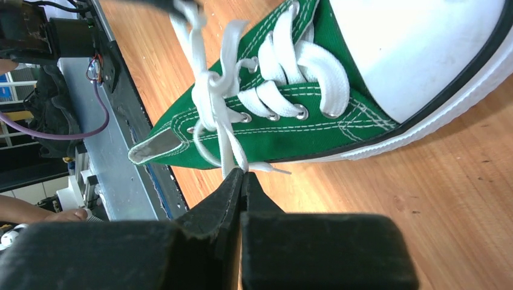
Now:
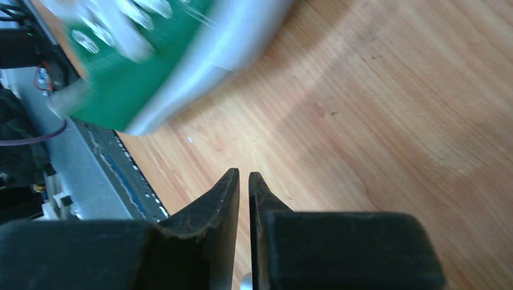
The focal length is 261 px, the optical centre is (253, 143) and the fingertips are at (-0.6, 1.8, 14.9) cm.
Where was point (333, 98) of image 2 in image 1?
[418, 198]
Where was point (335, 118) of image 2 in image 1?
[415, 217]
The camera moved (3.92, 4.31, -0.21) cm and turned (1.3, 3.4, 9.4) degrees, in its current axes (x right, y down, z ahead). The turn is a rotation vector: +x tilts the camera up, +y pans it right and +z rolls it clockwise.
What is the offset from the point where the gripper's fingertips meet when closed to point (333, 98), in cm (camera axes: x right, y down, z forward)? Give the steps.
Match in image 1: (418, 198)
Lens distortion: small
Corrected for the turn = (418, 198) rotated by (-1.3, -3.4, -9.4) degrees = (405, 176)
Disparity in y = 176 - 98 = 78 px
Pixels from centre = 176 - 143 = 33 px
Depth = (focal length * move down - pixels from centre * move ahead) / disparity = (261 * 4.31 - 33 * (-0.21)) / 78 = (1124.91 - (-6.93)) / 78 = 1131.84 / 78 = 14.5 cm
Right of the camera = (x - centre x) * depth / focal length = (333 - 253) * 14.5 / 261 = 4.4 cm
Down from the camera = (y - centre y) * depth / focal length = (98 - 143) * 14.5 / 261 = -2.5 cm
Offset = (right, down, depth) - fingertips = (4.4, -2.5, 14.5) - (-0.6, 1.8, 14.9) = (5.0, -4.3, -0.4) cm
Would the fingertips close on that exact spot? no
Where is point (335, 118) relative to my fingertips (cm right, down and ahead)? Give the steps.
Match in image 1: (415, 217)
Lens distortion: small
Corrected for the turn = (415, 217) rotated by (-1.3, -3.4, -9.4) degrees = (405, 195)
Disparity in y = 195 - 118 = 77 px
Pixels from centre = 195 - 143 = 52 px
Depth = (focal length * move down - pixels from centre * move ahead) / disparity = (261 * 4.31 - 52 * (-0.21)) / 77 = (1124.91 - (-10.92)) / 77 = 1135.83 / 77 = 14.8 cm
Right of the camera = (x - centre x) * depth / focal length = (335 - 253) * 14.8 / 261 = 4.6 cm
Down from the camera = (y - centre y) * depth / focal length = (118 - 143) * 14.8 / 261 = -1.4 cm
Offset = (right, down, depth) - fingertips = (4.6, -1.4, 14.8) - (-0.6, 1.8, 14.9) = (5.2, -3.2, -0.1) cm
Would the fingertips close on that exact spot? no
